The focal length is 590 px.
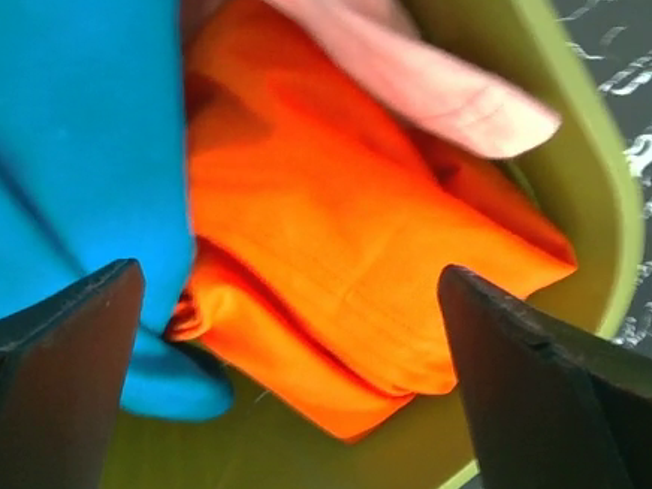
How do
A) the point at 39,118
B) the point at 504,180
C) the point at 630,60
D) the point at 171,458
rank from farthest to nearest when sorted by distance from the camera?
the point at 630,60
the point at 171,458
the point at 504,180
the point at 39,118

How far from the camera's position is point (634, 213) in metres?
0.19

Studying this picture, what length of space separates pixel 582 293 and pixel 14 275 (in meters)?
0.19

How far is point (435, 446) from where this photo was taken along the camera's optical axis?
0.23 meters

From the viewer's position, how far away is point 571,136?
0.589 ft

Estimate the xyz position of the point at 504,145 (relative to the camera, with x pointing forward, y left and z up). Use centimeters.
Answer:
(18.1, -5.5, 3.1)

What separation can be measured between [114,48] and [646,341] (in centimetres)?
46.0

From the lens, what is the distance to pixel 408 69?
166 millimetres

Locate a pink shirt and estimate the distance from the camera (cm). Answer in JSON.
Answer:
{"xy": [371, 20], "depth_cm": 15.9}

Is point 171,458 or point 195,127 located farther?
point 171,458

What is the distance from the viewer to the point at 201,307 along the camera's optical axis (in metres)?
0.22

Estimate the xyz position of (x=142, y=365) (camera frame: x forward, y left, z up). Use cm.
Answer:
(24.1, 7.6, -5.0)

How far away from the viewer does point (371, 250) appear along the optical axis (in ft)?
0.64

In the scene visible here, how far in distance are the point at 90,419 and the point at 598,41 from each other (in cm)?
35.4

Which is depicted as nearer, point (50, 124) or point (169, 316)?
point (50, 124)

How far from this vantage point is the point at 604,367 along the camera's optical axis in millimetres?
88

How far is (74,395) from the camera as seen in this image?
0.353 feet

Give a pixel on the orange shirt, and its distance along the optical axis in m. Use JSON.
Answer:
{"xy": [341, 245], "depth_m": 0.194}

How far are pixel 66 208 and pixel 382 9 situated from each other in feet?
0.36
